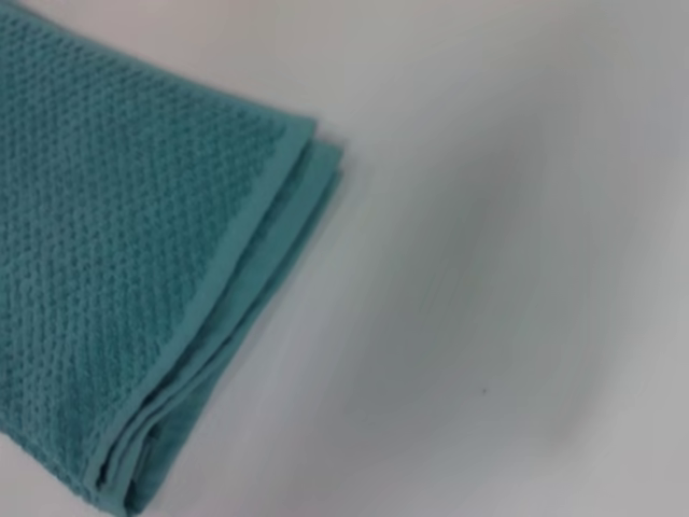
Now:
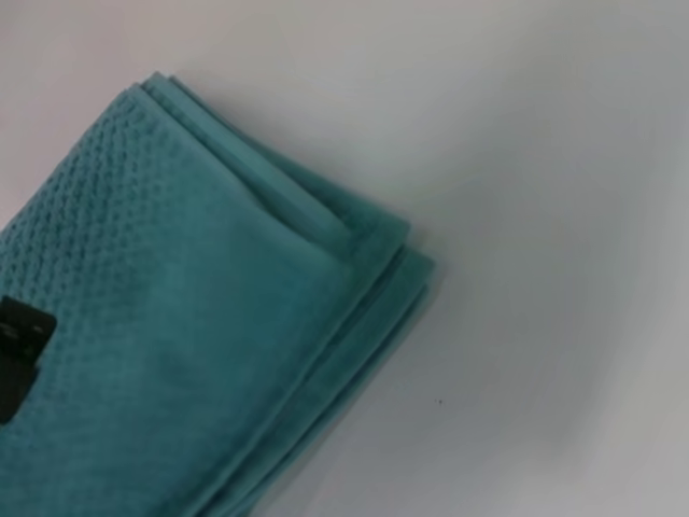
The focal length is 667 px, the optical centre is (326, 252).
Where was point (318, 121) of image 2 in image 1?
[369, 105]
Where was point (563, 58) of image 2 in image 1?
[621, 48]
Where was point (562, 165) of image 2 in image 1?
[617, 156]
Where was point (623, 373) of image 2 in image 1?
[671, 367]
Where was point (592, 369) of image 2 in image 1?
[640, 363]
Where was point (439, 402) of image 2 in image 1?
[483, 390]
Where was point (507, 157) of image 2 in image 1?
[561, 147]
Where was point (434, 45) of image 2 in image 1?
[490, 32]
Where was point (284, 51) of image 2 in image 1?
[337, 33]
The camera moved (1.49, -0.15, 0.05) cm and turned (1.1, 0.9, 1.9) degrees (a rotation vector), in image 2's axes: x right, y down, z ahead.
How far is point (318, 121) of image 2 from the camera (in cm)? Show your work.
Match in image 1: (369, 105)
Lens distortion: small
Corrected for the turn = (369, 105) rotated by (-1.1, -0.9, -1.9) degrees = (354, 117)
Shift in x = 354 - 318 = 36 px
Pixels from centre = 354 - 326 = 28 px
Depth = (focal length * move right - pixels from centre * move ahead) / shift = (667 * 1.49 - 28 * 0.05) / 36 = (993.83 - 1.4) / 36 = 992.43 / 36 = 27.6 cm
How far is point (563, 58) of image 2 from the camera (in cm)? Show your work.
Match in image 1: (621, 48)
Lens distortion: small
Corrected for the turn = (621, 48) rotated by (-1.1, -0.9, -1.9) degrees = (600, 54)
Shift in x = 600 - 563 = 37 px
Pixels from centre = 600 - 326 = 274 px
Depth = (focal length * move right - pixels from centre * move ahead) / shift = (667 * 1.49 - 274 * 0.05) / 37 = (993.83 - 13.7) / 37 = 980.13 / 37 = 26.5 cm
